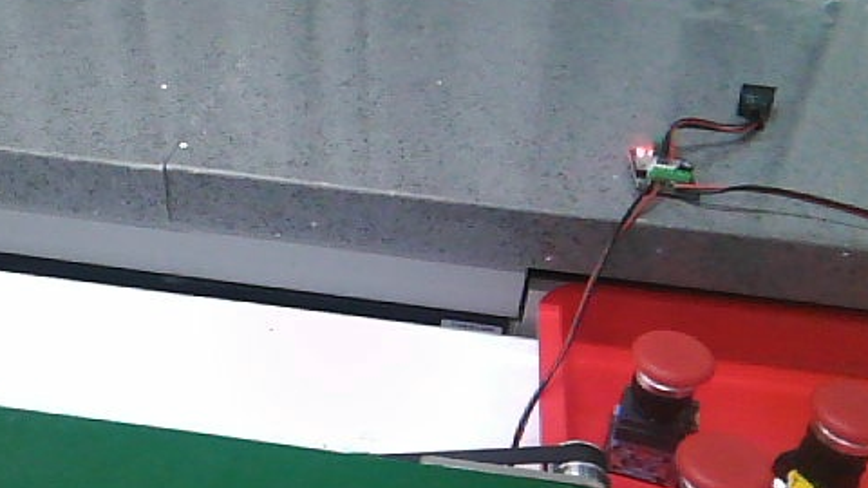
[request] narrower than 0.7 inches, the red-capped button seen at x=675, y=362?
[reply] no
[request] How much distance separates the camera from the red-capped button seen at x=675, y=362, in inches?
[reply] 16.4 inches
